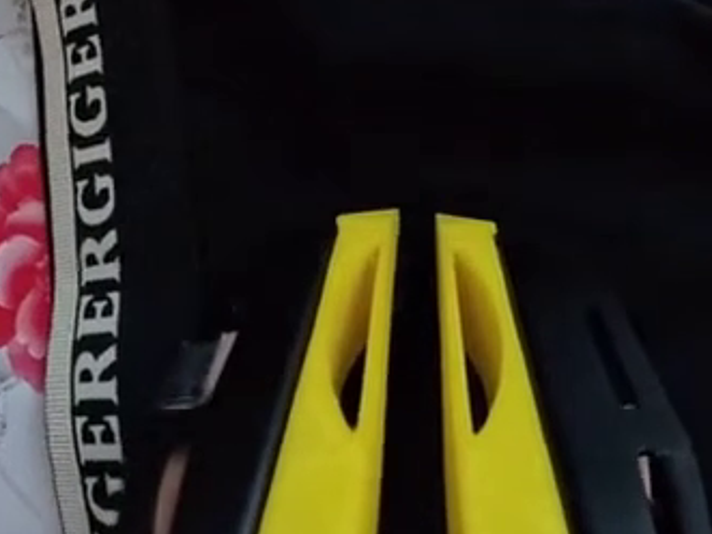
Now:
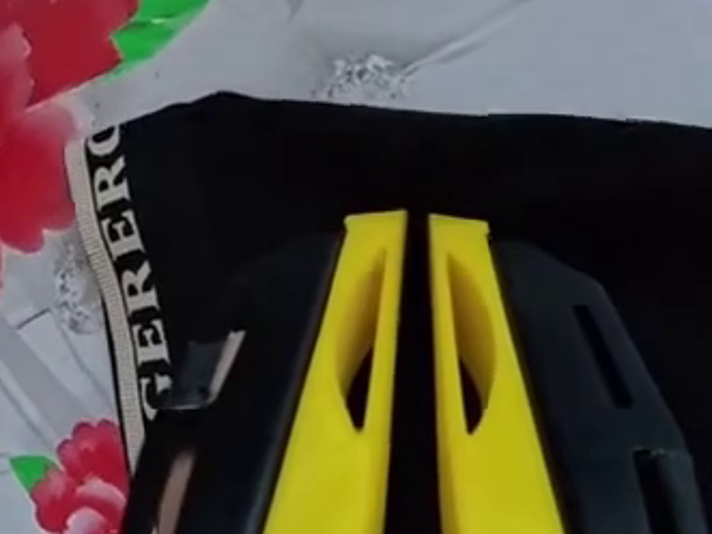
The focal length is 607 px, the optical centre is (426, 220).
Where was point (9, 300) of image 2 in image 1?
out of view
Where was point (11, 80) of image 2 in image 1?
out of view
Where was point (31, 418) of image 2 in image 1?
out of view
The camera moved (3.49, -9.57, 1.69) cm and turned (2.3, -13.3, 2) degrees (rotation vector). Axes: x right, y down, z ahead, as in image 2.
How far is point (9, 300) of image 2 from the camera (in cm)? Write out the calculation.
Match in image 1: out of view, so can't triangulate
Depth by eye: about 22.5 cm
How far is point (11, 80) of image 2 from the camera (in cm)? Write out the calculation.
Match in image 1: out of view, so can't triangulate
Depth by eye: about 24.4 cm
